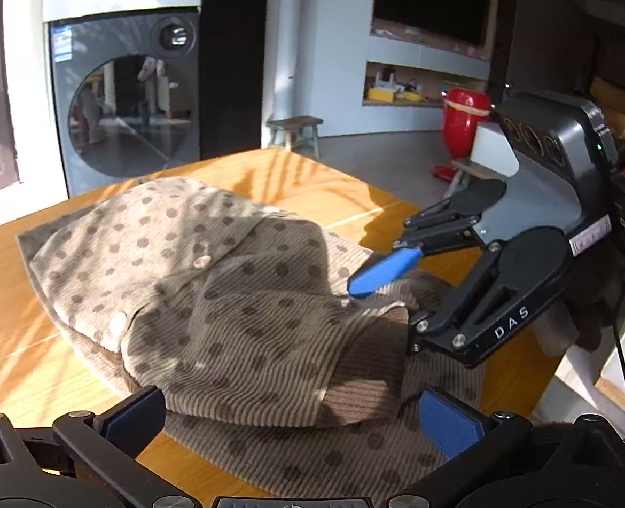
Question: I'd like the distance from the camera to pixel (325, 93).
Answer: I'd say 2.439 m.

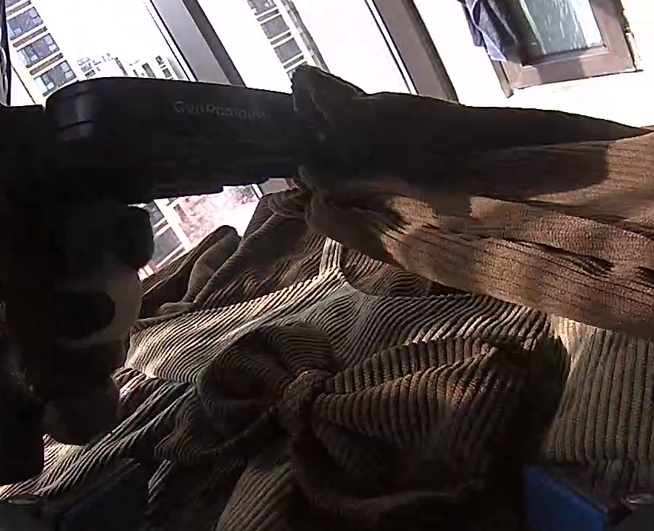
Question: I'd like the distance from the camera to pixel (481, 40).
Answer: I'd say 1.480 m.

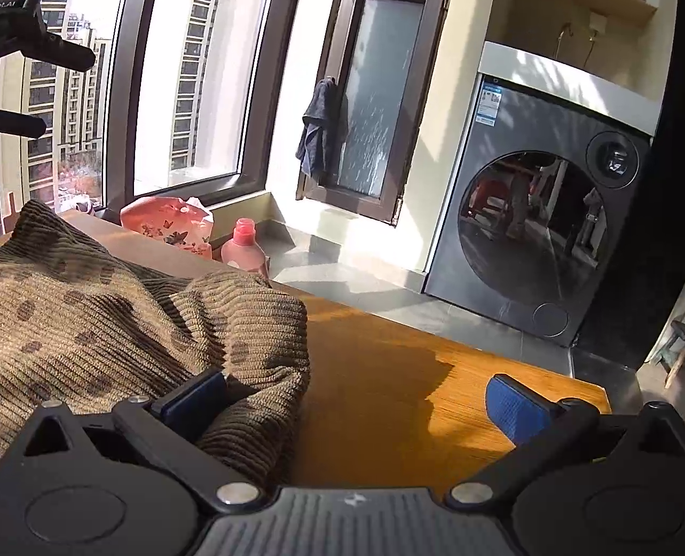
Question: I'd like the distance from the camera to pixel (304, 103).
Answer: I'd say 1.479 m.

